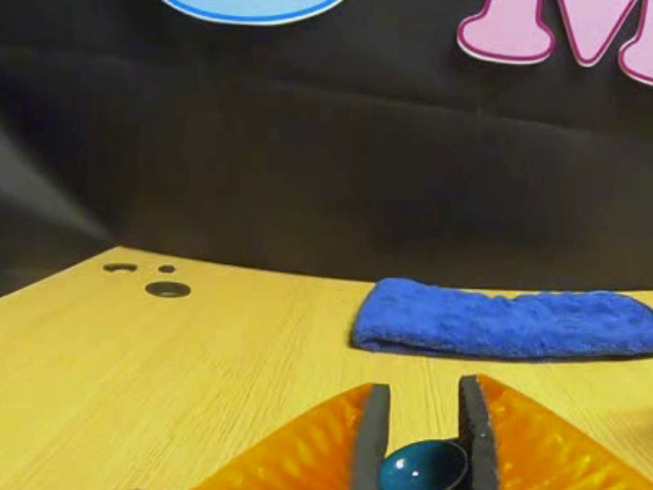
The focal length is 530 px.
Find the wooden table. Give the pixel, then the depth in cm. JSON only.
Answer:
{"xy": [33, 396], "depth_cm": 32.0}

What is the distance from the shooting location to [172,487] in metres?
0.261

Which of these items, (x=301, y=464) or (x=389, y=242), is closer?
(x=301, y=464)

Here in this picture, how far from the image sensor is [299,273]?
693 mm

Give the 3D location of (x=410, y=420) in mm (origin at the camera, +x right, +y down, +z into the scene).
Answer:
(56, 151, 366)

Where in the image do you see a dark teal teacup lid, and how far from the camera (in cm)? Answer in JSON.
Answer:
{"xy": [425, 477], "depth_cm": 11.5}

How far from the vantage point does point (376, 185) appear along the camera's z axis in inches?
24.62

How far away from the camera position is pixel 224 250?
68.4 cm

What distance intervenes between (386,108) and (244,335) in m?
0.330

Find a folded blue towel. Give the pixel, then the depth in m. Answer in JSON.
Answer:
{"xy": [515, 322], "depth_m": 0.520}

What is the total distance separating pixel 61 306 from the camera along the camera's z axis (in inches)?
19.63

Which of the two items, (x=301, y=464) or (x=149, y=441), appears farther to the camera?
(x=149, y=441)

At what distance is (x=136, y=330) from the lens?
478mm

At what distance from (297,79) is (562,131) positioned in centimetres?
33.4

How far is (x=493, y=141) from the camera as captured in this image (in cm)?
58.9

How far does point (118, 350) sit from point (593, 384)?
420mm

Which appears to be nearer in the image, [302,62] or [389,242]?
[302,62]

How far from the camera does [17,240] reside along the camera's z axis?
660mm

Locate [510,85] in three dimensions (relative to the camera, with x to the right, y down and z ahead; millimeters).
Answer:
(217, -211, 558)

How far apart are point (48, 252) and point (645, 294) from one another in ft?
2.862
